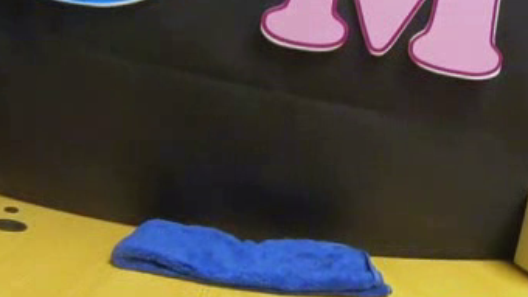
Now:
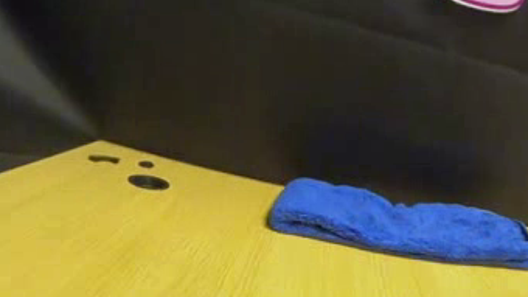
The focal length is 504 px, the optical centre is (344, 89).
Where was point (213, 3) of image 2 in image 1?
[54, 56]
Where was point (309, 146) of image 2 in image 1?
[164, 189]
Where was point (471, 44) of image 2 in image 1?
[297, 83]
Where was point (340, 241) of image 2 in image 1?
[176, 276]
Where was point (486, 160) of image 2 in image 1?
[327, 194]
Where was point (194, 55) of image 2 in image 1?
[42, 105]
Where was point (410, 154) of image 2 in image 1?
[250, 192]
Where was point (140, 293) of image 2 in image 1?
out of view
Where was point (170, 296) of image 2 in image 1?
out of view
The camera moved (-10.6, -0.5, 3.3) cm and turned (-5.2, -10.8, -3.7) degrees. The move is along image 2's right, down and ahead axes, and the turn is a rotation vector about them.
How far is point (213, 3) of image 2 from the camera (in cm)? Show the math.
Match in image 1: (54, 56)
Lens distortion: too large to triangulate
Depth ≈ 66.4 cm
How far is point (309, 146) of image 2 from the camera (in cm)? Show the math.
Match in image 1: (164, 189)
Lens distortion: too large to triangulate
Depth ≈ 73.9 cm
